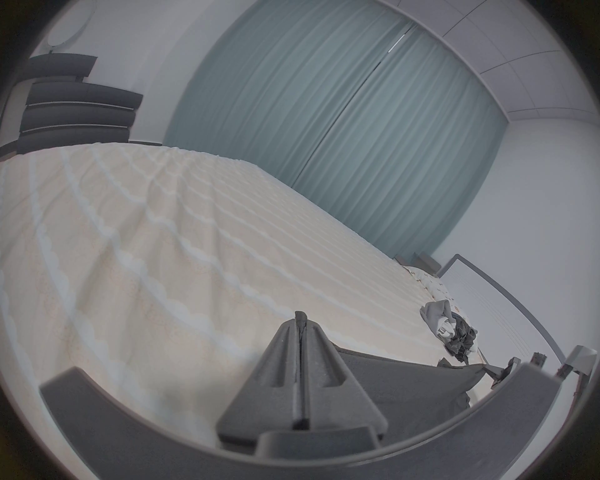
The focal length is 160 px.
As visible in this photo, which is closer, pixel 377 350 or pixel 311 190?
pixel 377 350

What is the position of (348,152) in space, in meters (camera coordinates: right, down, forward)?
(0.451, -0.809, 1.355)

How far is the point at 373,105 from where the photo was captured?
3.793ft

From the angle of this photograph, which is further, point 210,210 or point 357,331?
point 210,210

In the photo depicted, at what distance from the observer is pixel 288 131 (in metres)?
1.35

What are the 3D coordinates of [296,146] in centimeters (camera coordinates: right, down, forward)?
(-2.7, -87.3, 138.9)

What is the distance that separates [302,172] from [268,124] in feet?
1.93

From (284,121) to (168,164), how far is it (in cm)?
136.9

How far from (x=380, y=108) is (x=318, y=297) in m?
1.75

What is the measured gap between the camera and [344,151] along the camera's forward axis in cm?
135.5

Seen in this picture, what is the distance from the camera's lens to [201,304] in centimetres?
14.1

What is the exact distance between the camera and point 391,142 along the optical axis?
4.136 feet

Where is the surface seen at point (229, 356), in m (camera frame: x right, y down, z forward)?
(-0.062, 0.103, 0.119)

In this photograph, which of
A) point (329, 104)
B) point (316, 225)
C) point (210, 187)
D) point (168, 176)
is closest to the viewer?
point (168, 176)

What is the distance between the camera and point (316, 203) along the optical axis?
1543 millimetres

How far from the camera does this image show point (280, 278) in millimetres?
258

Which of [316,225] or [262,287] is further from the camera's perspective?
[316,225]

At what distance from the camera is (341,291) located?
1.098 ft

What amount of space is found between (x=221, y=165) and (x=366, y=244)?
3.178 ft

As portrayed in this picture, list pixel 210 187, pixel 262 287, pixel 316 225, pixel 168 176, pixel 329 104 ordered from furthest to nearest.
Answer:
pixel 329 104
pixel 316 225
pixel 210 187
pixel 168 176
pixel 262 287

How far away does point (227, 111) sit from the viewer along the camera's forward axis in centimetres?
130.8

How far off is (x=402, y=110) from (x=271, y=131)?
1.28 metres

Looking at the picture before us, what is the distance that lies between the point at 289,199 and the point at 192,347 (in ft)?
2.46
